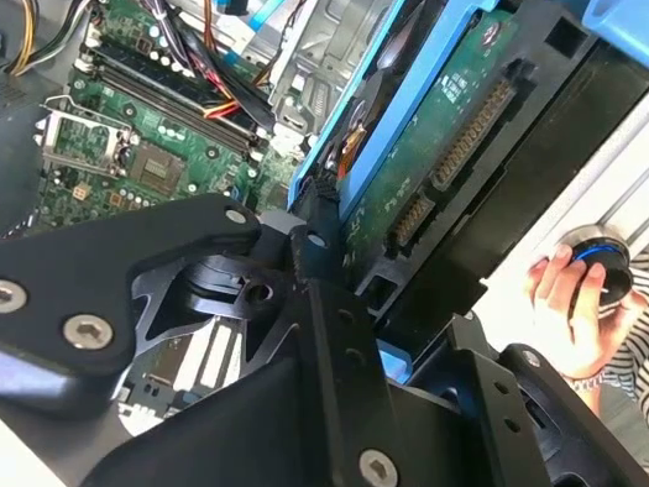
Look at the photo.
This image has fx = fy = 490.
From where the picture was taken, the spot at (151,161) is about 43.7 centimetres away.
The distance between the lens and the spot at (281,258) is 11.9 centimetres.
Looking through the camera, the spot at (382,377) is about 8.0 centimetres away.
In this image, the depth of the spot at (226,19) is roughly 33.9 centimetres.
The 3D distance between the spot at (17,182) and the spot at (436,277) comes to 42.3 centimetres.
